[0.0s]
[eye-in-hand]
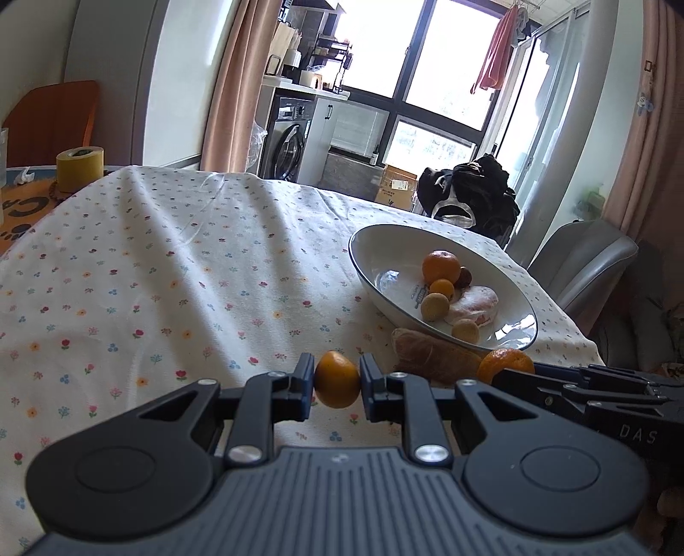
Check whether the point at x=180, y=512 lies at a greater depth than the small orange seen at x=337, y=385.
no

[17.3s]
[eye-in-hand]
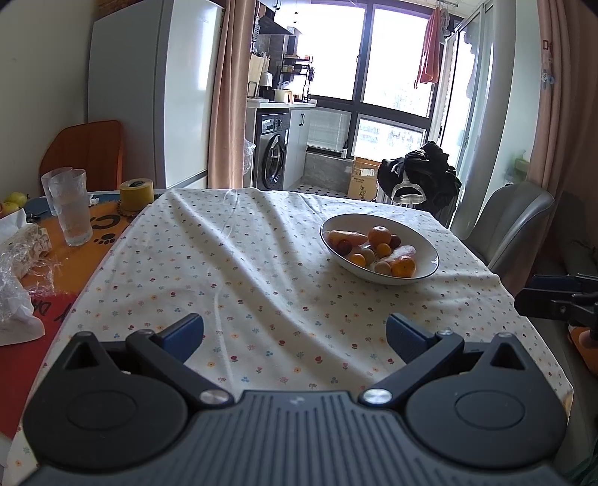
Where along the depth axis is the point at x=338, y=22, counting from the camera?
Looking through the camera, the point at x=338, y=22 is about 223.1 centimeters away.

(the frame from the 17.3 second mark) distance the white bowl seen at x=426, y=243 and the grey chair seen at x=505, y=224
Straight-line distance, the white bowl seen at x=426, y=243 to the grey chair seen at x=505, y=224: 94.6 centimeters.

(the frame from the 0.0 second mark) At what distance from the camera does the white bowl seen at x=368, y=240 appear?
The distance from the camera to the white bowl seen at x=368, y=240 comes out to 33.1 centimeters.

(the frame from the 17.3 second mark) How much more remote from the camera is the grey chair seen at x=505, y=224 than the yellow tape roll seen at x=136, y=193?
The additional distance from the camera to the grey chair seen at x=505, y=224, beyond the yellow tape roll seen at x=136, y=193, is 51.9 centimeters.

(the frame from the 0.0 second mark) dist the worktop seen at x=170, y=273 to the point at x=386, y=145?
The distance separating the worktop seen at x=170, y=273 and the point at x=386, y=145 is roughly 279.5 centimeters.

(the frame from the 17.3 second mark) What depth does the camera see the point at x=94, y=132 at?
Seen from the camera, the point at x=94, y=132 lies at a depth of 89.7 centimeters.

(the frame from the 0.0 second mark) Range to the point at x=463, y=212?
As far as I can tell, the point at x=463, y=212 is 119.8 centimeters from the camera.

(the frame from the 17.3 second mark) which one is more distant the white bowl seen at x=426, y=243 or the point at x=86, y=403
Of the white bowl seen at x=426, y=243 and the point at x=86, y=403, the one farther from the camera is the white bowl seen at x=426, y=243.

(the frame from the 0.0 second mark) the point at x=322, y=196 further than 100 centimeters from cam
no

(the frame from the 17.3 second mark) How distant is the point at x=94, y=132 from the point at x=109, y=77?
The direct distance between the point at x=109, y=77 and the point at x=94, y=132 works out to 25.9 centimeters.

